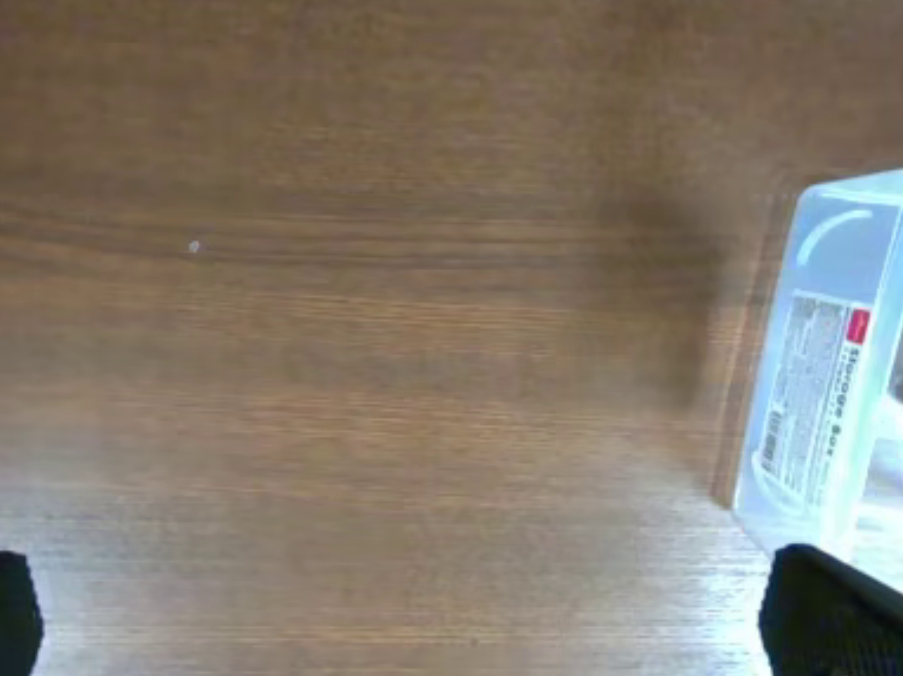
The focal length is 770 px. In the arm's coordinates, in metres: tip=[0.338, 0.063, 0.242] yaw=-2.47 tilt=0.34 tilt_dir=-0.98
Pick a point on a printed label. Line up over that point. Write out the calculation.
Printed label: pixel (807, 433)
Where the gripper would land: (390, 325)
Offset right in the image ≈ 0.160 m
Offset up in the image ≈ -0.032 m
Image right, in the arm's axes = (cos(yaw), sin(yaw)) = (cos(-2.47), sin(-2.47)) = (-0.783, -0.622)
Image up, in the arm's axes = (-sin(yaw), cos(yaw)) = (0.622, -0.783)
Move = offset right × image right + offset up × image up = 0.160 × (-0.783, -0.622) + (-0.032) × (0.622, -0.783) = (-0.145, -0.074) m
Target = tip + move = (0.338, 0.063) + (-0.145, -0.074) = (0.193, -0.011) m
Length of the move = √((-0.145)² + (-0.074)²) = 0.163 m
Already lined up (within 0.02 m)? 0.163 ≥ 0.02, so no
